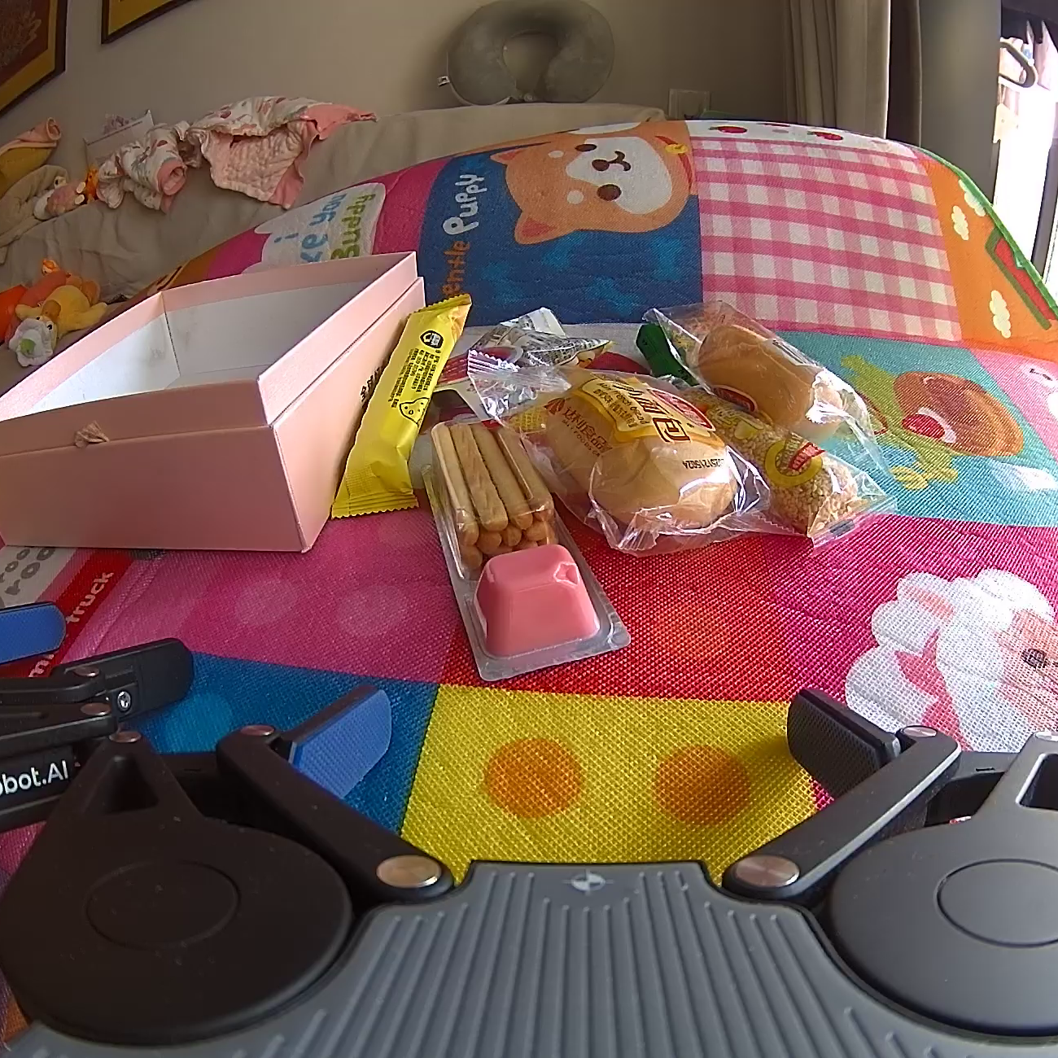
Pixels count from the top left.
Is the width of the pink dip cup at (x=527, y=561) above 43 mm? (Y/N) N
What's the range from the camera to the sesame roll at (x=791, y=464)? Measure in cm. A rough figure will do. 22 cm
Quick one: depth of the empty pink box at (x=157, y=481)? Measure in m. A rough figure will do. 0.18 m
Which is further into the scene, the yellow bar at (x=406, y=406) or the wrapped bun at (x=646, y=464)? the yellow bar
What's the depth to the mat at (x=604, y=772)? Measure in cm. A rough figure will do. 14 cm
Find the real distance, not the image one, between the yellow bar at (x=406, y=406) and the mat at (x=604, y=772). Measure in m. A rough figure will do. 0.17 m
